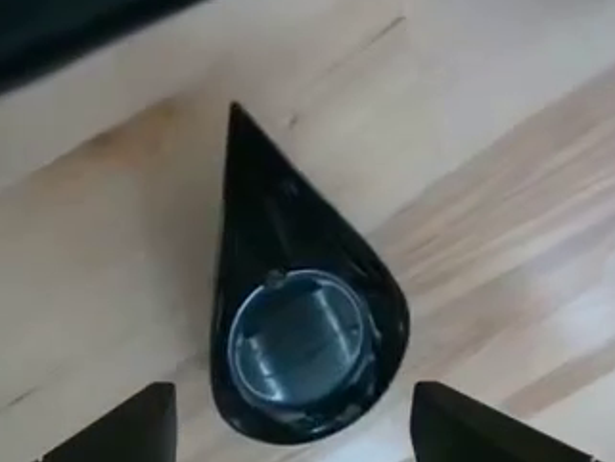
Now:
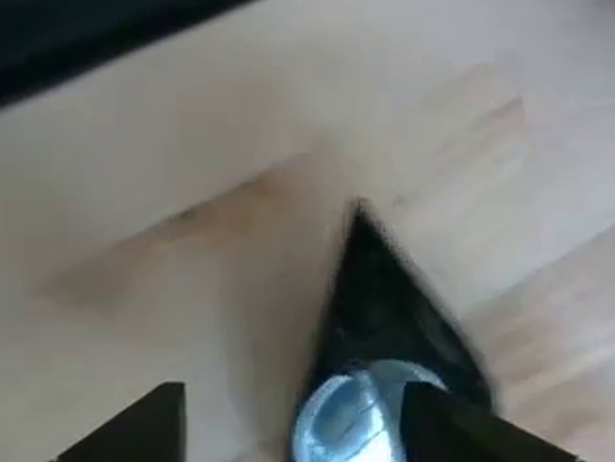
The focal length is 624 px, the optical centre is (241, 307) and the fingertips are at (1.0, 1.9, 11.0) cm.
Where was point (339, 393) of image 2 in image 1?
[259, 303]
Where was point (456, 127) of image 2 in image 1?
[344, 46]
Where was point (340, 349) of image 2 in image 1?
[253, 261]
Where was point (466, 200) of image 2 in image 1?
[360, 116]
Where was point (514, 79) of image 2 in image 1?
out of view
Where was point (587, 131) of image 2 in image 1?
[470, 45]
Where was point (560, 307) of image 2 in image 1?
[462, 216]
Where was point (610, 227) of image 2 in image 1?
[502, 137]
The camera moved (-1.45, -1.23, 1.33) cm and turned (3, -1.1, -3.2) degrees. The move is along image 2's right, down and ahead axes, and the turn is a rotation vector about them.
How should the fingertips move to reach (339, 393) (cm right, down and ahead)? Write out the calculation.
In image 1: (259, 303)
Lens distortion: small
Corrected for the turn = (259, 303) rotated by (-3, 1.1, 3.2) degrees = (270, 337)
Parallax in x = 270 − 339 = -69 px
Pixels from centre = 270 − 241 = 29 px
Depth = (focal length × move right − pixels from centre × move ahead) ÷ parallax = (624 × (-1.45) − 29 × 1.33) ÷ (-69) = (-904.8 − 38.57) ÷ (-69) = -943.37 ÷ (-69) = 13.7 cm
Right of the camera = (x − centre x) × depth ÷ focal length = (339 − 241) × 13.7 ÷ 624 = 2.2 cm
Down from the camera = (y − centre y) × depth ÷ focal length = (393 − 307) × 13.7 ÷ 624 = 1.9 cm
Offset = (right, down, depth) − fingertips = (2.2, 1.9, 13.7) − (1.0, 1.9, 11.0) = (1.2, 0.0, 2.7) cm
Between the fingers? no
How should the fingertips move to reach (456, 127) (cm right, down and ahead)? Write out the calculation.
In image 1: (344, 46)
Lens distortion: small
Corrected for the turn = (344, 46) rotated by (-3, 1.1, 3.2) degrees = (367, 89)
Parallax in x = 367 − 456 = -89 px
Pixels from centre = 367 − 241 = 126 px
Depth = (focal length × move right − pixels from centre × move ahead) ÷ parallax = (624 × (-1.45) − 126 × 1.33) ÷ (-89) = (-904.8 − 167.58) ÷ (-89) = -1072.38 ÷ (-89) = 12.0 cm
Right of the camera = (x − centre x) × depth ÷ focal length = (456 − 241) × 12.0 ÷ 624 = 4.1 cm
Down from the camera = (y − centre y) × depth ÷ focal length = (127 − 307) × 12.0 ÷ 624 = -3.5 cm
Offset = (right, down, depth) − fingertips = (4.1, -3.5, 12.0) − (1.0, 1.9, 11.0) = (3.1, -5.4, 1.0) cm
Between the fingers? no
